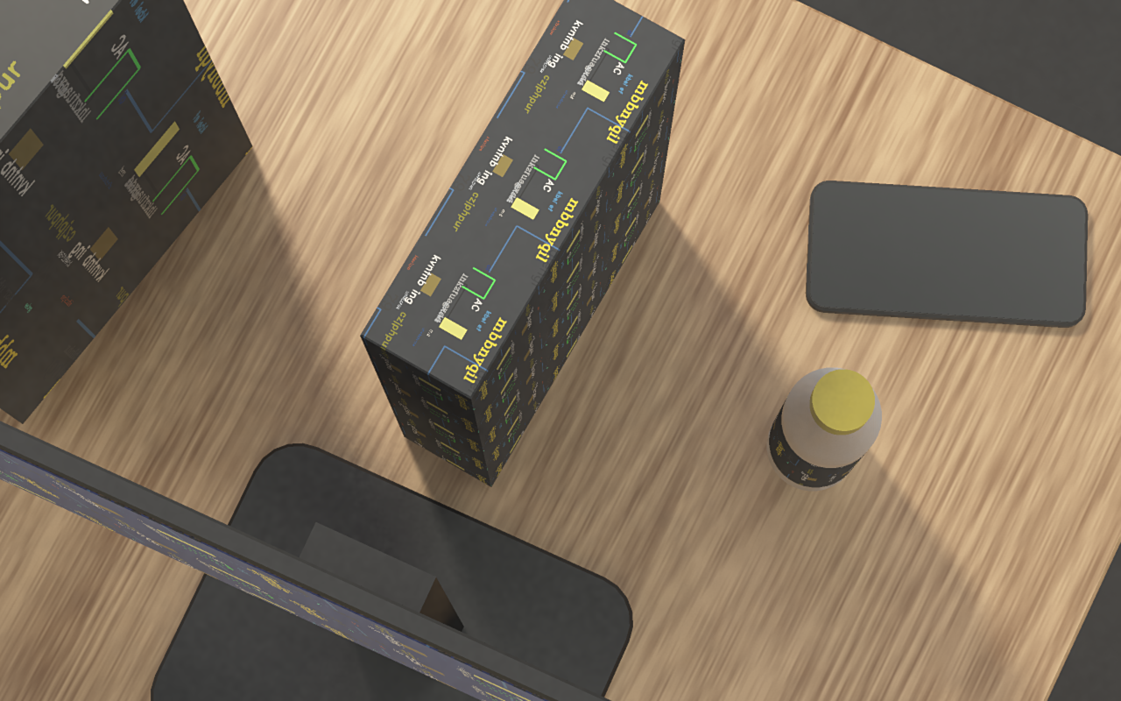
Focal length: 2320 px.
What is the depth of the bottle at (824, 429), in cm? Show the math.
Physical size ≈ 4.7 cm
Edge pixels: (786, 398), (860, 458)
Size in the image = sqrt((860 - 786)^2 + (458 - 398)^2) = 95 px
Depth = focal length * physical size / size in the image = 2320 * 4.7 / 95 = 114.8 cm
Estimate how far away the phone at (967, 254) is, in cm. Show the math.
Physical size ≈ 15.2 cm
Edge pixels: (807, 245), (1086, 262)
Size in the image = sqrt((1086 - 807)^2 + (262 - 245)^2) = 280 px
Depth = focal length * physical size / size in the image = 2320 * 15.2 / 280 = 125.9 cm
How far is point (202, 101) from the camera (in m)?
1.16
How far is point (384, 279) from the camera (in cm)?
126.7
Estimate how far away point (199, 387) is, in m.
1.26
